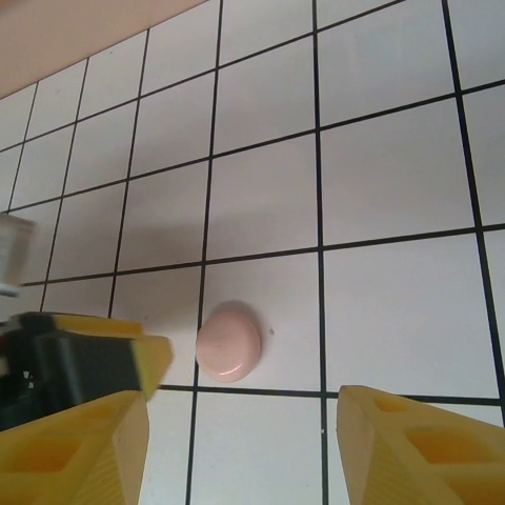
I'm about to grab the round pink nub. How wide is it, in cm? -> Best guess: 4.9 cm.
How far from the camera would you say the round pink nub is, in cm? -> That's 29.3 cm.
